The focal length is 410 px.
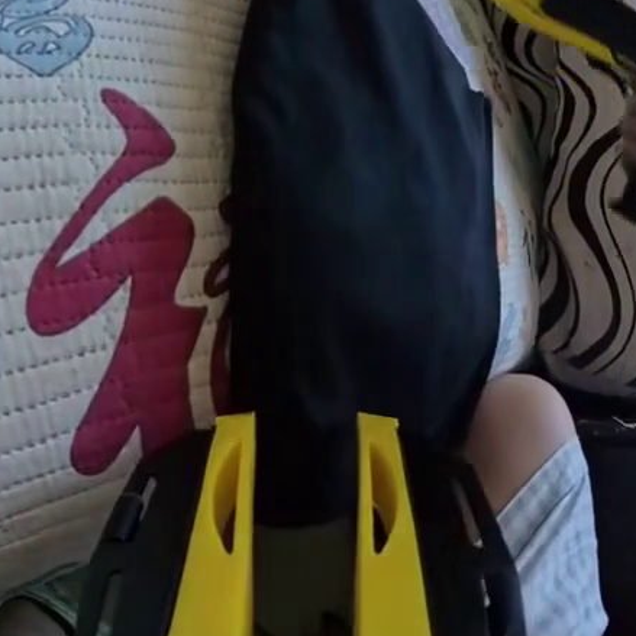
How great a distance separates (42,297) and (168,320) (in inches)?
2.21

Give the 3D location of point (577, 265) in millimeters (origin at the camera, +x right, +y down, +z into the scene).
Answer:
(414, -101, 583)

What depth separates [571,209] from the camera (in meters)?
0.603

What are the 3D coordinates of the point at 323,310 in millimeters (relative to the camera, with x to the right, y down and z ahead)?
(3, -4, 201)

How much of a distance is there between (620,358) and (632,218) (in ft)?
0.748

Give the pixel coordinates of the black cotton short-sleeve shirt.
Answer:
(358, 191)

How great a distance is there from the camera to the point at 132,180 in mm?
170

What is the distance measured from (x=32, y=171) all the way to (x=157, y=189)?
0.189ft

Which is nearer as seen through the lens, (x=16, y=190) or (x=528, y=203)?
(x=16, y=190)

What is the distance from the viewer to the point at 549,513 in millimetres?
321

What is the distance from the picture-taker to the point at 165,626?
5.3 centimetres

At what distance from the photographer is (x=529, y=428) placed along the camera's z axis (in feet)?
1.356

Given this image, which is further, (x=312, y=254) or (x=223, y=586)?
(x=312, y=254)

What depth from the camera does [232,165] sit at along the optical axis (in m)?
0.208

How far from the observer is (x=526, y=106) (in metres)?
0.840

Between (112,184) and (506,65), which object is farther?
(506,65)

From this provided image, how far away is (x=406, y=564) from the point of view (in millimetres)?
67

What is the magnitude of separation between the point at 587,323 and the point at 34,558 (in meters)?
0.711
